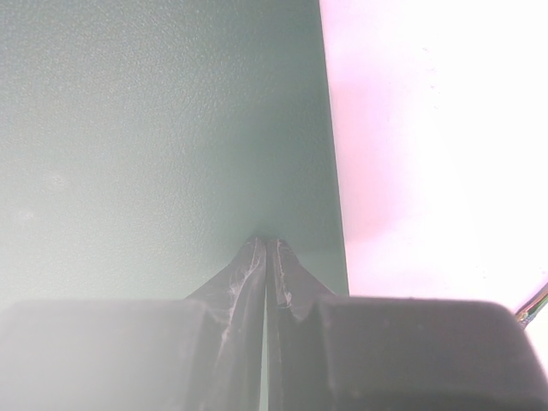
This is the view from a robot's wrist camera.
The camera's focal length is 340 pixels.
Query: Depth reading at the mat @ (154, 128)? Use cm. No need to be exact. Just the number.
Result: 13
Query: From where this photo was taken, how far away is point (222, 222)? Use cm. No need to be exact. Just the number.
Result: 15
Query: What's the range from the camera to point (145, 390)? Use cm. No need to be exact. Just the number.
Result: 3
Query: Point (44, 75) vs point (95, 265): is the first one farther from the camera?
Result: No.
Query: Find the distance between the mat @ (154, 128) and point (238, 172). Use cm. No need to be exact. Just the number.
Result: 4
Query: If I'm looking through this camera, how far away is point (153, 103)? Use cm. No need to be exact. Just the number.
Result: 12
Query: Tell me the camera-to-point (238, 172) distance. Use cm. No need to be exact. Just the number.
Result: 14
